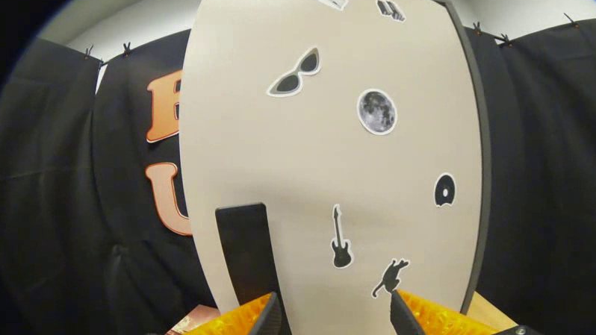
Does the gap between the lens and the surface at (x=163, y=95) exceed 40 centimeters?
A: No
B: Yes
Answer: B
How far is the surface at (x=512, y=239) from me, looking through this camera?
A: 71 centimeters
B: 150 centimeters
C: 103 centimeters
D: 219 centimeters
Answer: A
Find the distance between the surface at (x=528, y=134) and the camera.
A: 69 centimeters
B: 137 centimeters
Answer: A
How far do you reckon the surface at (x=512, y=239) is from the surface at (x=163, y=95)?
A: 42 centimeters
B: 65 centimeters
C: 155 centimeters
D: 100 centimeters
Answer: C
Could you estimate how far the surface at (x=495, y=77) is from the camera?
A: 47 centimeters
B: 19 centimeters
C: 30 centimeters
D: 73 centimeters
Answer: D
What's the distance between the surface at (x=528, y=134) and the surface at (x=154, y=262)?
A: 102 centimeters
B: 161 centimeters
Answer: B
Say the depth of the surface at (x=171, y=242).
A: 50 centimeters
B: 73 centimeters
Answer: B
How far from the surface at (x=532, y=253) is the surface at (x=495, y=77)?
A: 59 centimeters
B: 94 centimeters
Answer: B
